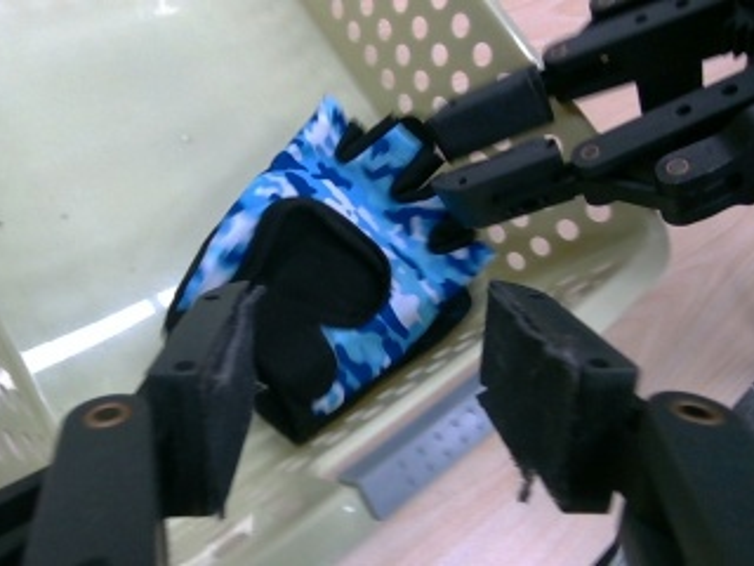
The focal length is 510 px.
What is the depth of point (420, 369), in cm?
19.0
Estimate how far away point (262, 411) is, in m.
0.18
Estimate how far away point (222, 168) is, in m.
0.22
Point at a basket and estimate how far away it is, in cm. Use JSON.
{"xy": [57, 130], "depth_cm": 20.6}
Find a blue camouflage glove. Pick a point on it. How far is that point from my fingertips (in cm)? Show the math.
Where the fingertips would meet: at (373, 317), depth ≈ 11.4 cm
Blue camouflage glove: at (335, 234), depth ≈ 19.3 cm
Ahead = object depth − fingertip depth = 19.3 − 11.4 = 7.9 cm
Right of the fingertips ≈ -0.8 cm
Down from the fingertips ≈ -2.6 cm
Distance = √(ahead² + right² + down²) = √(7.9² + (-0.8)² + (-2.6)²) = 8.4 cm
